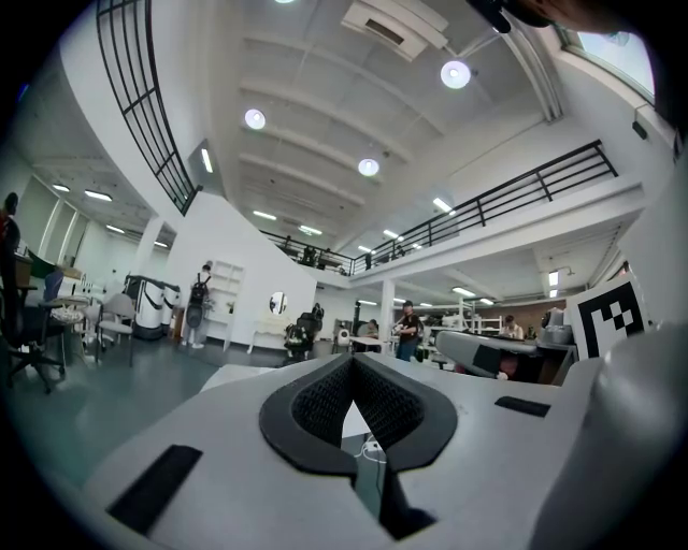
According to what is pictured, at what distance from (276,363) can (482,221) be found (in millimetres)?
4774

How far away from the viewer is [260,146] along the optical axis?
407.4cm

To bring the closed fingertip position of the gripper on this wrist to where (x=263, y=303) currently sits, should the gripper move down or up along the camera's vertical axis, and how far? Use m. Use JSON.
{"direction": "down", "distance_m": 0.628}

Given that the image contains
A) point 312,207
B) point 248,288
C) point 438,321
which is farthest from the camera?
point 312,207

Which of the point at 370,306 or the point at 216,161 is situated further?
the point at 370,306

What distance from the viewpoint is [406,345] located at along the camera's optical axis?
2.499 metres

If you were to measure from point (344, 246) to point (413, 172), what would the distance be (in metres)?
4.354

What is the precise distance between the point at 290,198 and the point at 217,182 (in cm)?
288.8

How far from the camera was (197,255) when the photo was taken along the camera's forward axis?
286.5 centimetres

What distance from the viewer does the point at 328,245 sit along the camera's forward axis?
9300mm

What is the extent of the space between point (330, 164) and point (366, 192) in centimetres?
174.1

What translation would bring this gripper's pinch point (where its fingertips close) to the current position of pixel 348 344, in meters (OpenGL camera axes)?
(0.003, -1.672, -3.681)

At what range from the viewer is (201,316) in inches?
87.93

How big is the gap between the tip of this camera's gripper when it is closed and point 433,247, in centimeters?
357.9

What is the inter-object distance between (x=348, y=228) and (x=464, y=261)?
17.551ft

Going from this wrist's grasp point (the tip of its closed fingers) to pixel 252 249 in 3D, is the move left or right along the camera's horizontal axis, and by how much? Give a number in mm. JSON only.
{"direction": "left", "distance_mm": 2296}

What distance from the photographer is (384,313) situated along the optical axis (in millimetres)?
3979

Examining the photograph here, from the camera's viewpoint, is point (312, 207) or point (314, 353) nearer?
point (314, 353)

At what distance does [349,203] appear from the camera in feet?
20.962

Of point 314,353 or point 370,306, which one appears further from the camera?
point 370,306

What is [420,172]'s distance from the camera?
3911 millimetres

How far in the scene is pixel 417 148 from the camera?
3841 mm

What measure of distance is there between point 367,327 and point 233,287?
3.261 m

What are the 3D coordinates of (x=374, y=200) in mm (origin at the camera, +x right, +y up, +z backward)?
(982, 2769, -5731)

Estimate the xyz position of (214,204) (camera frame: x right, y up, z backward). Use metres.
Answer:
(-3.327, 1.731, -3.180)

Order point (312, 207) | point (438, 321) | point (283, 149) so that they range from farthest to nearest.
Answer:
point (312, 207)
point (283, 149)
point (438, 321)

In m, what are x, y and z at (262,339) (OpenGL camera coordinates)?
(-1.984, -1.535, -3.365)
